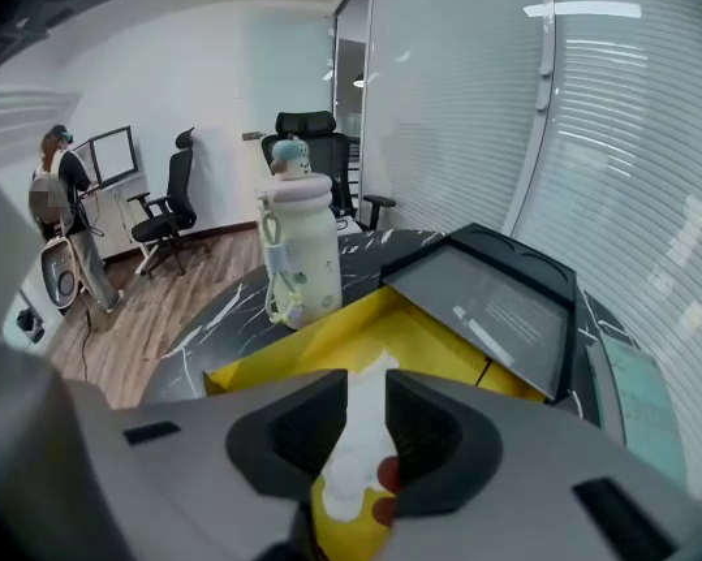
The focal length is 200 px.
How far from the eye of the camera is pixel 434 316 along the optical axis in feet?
0.568

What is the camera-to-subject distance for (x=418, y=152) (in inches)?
28.34

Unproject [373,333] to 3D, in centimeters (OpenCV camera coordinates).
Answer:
(2.5, 6.2, 22.3)

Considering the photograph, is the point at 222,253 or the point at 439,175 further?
the point at 222,253

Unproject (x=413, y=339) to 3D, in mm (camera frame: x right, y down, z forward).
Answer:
(72, 69, 216)

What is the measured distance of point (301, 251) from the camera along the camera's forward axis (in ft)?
0.536

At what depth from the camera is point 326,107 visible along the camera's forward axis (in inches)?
62.53

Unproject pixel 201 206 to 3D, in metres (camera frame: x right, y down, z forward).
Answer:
(-1.636, -0.788, 1.775)

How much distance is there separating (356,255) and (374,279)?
0.248 feet

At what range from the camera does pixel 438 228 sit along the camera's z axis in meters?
0.744

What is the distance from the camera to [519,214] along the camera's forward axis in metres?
0.413

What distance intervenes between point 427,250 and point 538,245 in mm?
417

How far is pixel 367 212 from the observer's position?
130.5 centimetres

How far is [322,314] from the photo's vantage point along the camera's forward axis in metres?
0.212

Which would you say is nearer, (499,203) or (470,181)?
(499,203)

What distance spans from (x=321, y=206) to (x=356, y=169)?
2166 mm

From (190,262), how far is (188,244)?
0.511 meters

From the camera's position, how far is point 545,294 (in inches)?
7.23

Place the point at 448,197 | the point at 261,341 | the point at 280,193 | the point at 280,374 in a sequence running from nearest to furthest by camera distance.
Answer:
1. the point at 280,193
2. the point at 280,374
3. the point at 261,341
4. the point at 448,197

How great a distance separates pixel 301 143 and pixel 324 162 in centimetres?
112.7

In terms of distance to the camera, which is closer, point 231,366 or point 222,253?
point 231,366

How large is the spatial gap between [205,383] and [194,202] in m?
2.426

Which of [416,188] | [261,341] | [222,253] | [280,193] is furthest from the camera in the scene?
[222,253]
